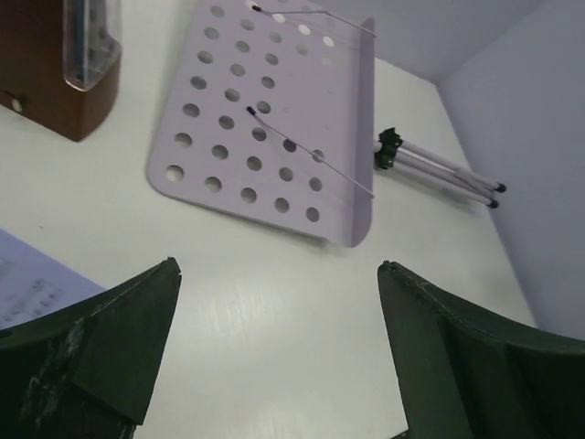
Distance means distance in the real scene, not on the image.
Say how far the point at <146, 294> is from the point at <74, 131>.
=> approximately 0.297 m
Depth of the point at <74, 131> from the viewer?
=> approximately 0.338 m
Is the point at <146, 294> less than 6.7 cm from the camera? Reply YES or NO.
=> NO
